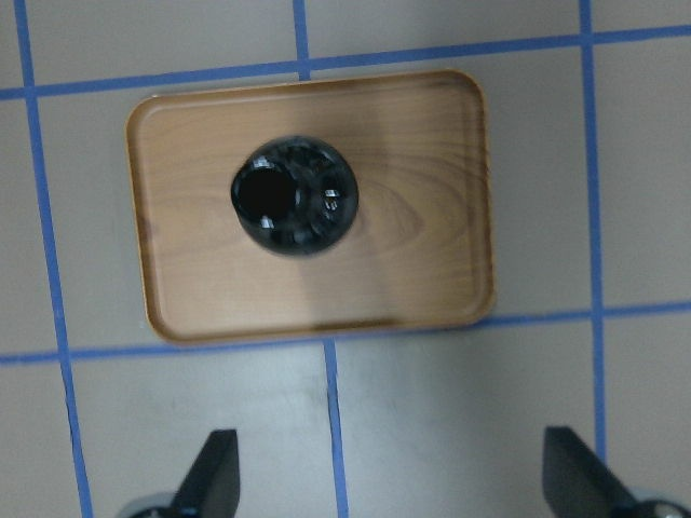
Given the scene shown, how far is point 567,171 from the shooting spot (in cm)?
43.7

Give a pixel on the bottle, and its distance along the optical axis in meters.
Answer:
(295, 193), 0.284 meters

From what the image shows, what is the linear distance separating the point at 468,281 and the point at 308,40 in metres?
0.252

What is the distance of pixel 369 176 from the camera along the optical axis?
1.440 feet

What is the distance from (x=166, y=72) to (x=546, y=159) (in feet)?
1.113

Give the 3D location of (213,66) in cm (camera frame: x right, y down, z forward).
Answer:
(-11.8, -16.6, 43.2)

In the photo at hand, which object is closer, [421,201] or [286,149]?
[286,149]

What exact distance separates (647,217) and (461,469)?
284 millimetres

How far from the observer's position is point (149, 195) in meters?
0.443

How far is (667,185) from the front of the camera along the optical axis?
438mm

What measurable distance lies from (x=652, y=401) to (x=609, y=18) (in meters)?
0.343

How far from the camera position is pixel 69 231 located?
448mm

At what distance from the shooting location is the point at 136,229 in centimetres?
44.3

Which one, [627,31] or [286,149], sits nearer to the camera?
[286,149]

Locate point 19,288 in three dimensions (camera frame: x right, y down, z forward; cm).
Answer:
(-30.1, 2.8, 45.4)

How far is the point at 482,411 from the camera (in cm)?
46.0

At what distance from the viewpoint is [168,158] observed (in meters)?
0.439
